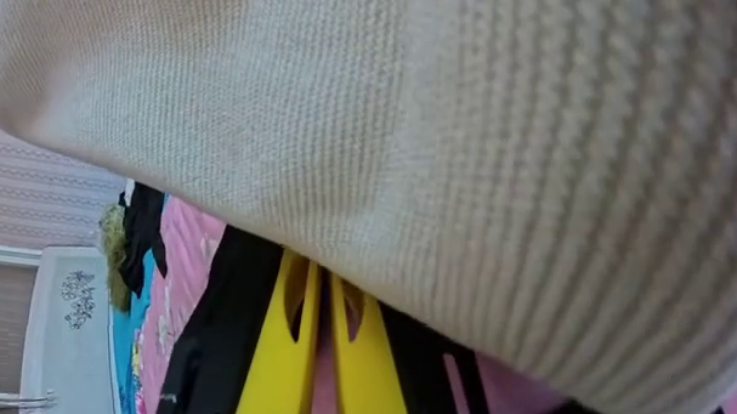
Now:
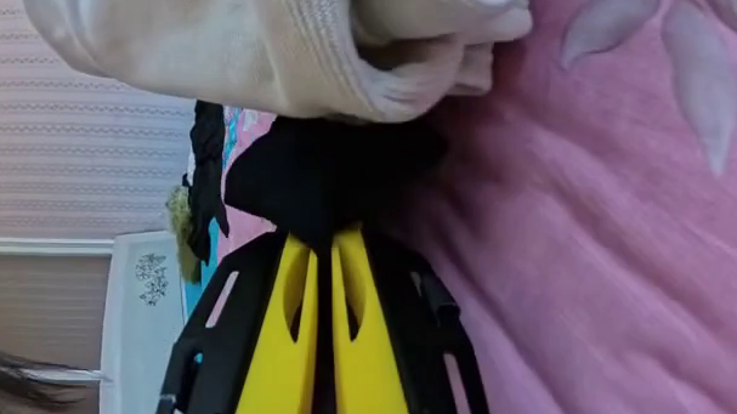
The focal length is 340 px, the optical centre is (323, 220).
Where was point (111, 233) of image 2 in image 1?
[39, 244]
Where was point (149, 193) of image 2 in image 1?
[83, 206]
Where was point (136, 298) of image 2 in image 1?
[60, 318]
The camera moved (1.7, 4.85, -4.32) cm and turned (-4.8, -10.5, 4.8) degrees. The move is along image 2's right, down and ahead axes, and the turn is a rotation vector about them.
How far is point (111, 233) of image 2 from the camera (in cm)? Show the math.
In image 1: (39, 244)
Lens distortion: too large to triangulate
Estimated depth ≈ 232.7 cm
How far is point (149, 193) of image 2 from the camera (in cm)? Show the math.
In image 1: (83, 206)
Lens distortion: too large to triangulate
Estimated depth ≈ 226.2 cm
